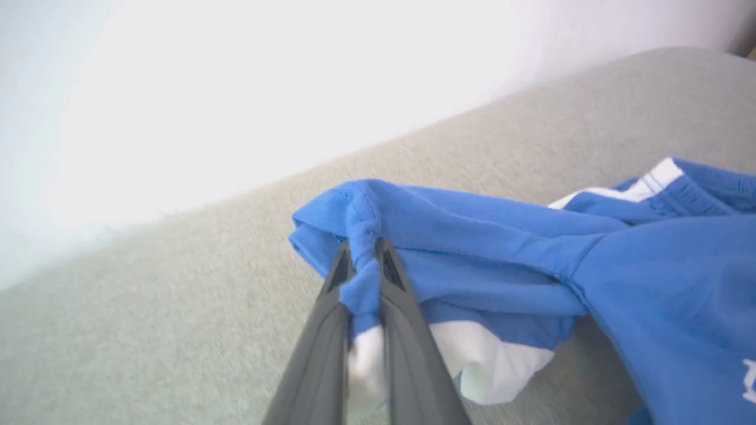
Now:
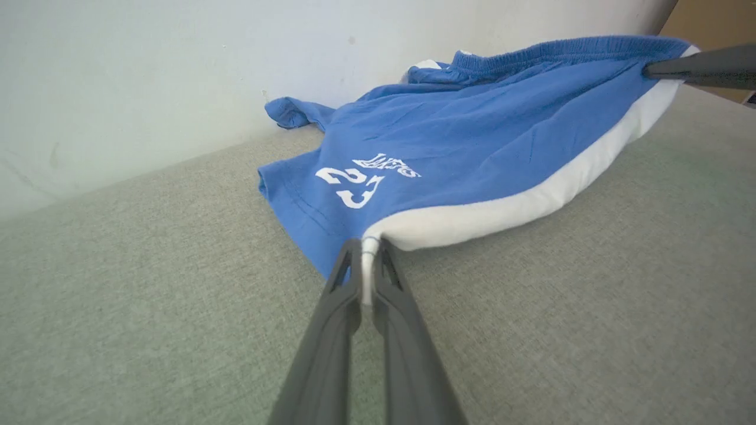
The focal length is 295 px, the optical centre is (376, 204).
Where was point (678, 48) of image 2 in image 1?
out of view
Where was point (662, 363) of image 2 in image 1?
out of view
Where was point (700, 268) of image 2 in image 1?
out of view
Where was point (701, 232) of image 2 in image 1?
out of view
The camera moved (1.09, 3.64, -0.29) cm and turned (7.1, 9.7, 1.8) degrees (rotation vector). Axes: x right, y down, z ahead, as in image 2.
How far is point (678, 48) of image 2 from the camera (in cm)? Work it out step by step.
Match in image 1: out of view, so can't triangulate
Depth ≈ 19.3 cm
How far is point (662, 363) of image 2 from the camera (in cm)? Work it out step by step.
Match in image 1: out of view, so can't triangulate
Depth ≈ 12.6 cm
